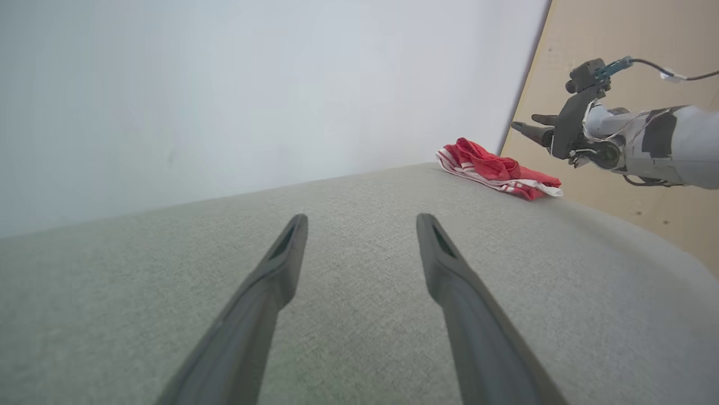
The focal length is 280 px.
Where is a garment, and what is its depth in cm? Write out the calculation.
Location: (494, 169)
Edges: (441, 149), (553, 196)
Size in the image = sqrt((553 - 441)^2 + (196 - 149)^2) = 121 px
True size: about 19.9 cm
Depth = focal length * true size / size in the image = 280 * 19.9 / 121 = 46.0 cm
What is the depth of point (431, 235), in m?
0.094
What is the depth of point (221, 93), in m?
0.393
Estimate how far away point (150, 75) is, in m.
0.331
